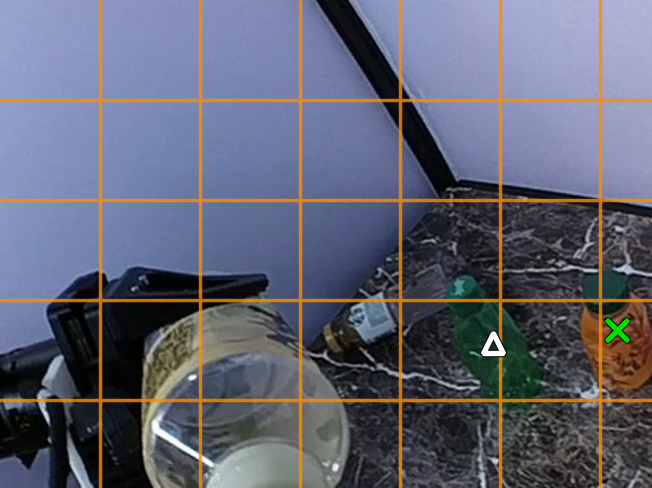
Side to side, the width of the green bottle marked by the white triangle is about 5.8 centimeters.
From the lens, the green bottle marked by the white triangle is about 45.8 centimeters away.
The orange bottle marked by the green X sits 39.8 centimeters from the camera.
